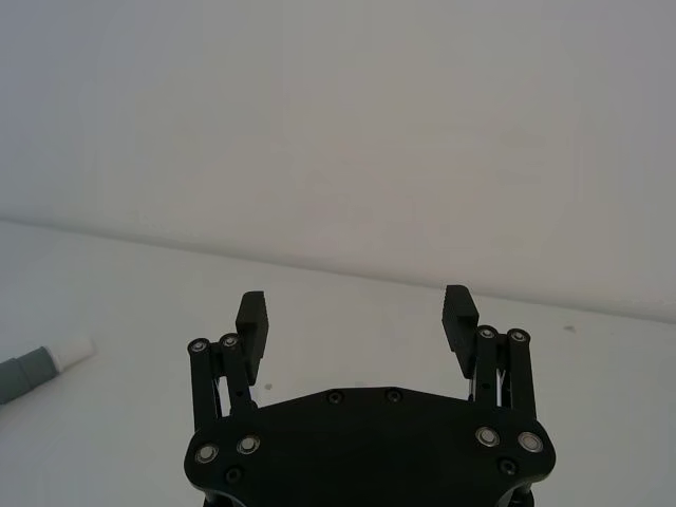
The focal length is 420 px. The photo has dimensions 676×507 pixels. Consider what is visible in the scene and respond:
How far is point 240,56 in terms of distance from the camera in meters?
0.426

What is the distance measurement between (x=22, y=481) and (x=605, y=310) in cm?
52.0

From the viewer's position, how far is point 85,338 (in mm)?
390

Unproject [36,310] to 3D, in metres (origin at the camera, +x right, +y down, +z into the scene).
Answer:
(-0.318, 0.059, 0.430)

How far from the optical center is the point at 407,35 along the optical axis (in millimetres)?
370

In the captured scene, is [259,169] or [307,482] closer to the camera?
[307,482]

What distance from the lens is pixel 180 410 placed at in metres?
0.325

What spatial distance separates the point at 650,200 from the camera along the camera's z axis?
37.7 cm

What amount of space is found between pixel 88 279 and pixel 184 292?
11.9 cm

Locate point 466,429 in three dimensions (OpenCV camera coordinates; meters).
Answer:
(0.033, 0.046, 0.107)

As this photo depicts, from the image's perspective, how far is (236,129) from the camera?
46.8 cm

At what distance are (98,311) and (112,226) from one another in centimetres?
18.9

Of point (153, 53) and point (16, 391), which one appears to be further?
point (153, 53)

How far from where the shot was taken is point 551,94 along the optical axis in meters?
0.362

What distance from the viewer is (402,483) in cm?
9.3

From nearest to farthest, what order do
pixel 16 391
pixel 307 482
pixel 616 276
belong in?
pixel 307 482 → pixel 16 391 → pixel 616 276

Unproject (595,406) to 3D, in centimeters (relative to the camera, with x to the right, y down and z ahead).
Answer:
(19.8, 11.9, 32.0)

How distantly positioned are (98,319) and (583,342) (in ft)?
1.583

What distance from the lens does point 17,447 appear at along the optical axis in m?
0.287

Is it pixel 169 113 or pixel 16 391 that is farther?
pixel 169 113

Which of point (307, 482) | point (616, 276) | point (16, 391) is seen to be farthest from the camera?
point (616, 276)

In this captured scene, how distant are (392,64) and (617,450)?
358 millimetres

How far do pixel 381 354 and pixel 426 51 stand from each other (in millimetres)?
279
